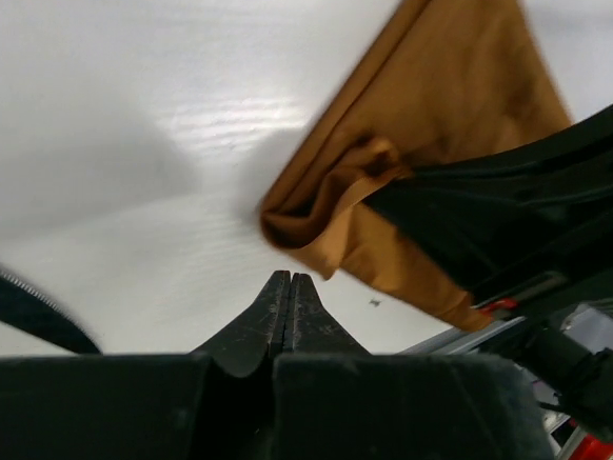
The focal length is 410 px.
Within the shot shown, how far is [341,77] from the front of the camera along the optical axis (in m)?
0.188

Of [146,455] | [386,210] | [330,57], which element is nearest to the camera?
[146,455]

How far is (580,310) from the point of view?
0.596m

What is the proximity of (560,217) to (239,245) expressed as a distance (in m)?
0.143

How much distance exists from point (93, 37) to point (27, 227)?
70mm

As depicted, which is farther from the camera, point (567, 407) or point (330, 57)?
point (567, 407)

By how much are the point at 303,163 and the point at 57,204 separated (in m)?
0.103

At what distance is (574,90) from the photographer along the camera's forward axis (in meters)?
0.299

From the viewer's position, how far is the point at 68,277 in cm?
16.3

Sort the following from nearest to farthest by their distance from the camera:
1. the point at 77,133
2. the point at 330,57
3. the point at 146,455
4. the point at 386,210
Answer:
the point at 146,455 < the point at 77,133 < the point at 330,57 < the point at 386,210

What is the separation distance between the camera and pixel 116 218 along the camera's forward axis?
0.532 feet

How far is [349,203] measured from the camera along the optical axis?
0.595ft

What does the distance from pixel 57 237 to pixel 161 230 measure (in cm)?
3.9

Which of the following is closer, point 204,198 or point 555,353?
point 204,198

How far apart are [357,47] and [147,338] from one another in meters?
0.168

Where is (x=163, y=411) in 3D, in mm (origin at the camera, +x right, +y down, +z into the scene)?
(-11, 14, 31)

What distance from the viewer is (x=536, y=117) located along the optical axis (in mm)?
267

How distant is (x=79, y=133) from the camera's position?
0.461 feet

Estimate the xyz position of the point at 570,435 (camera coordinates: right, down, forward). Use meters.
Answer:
(0.798, 0.621, 1.222)

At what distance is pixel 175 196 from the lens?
6.75 inches

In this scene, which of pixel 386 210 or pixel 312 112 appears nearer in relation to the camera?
pixel 312 112

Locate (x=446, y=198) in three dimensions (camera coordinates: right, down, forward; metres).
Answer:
(0.066, -0.015, 0.195)

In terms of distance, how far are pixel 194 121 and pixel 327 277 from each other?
0.345 ft
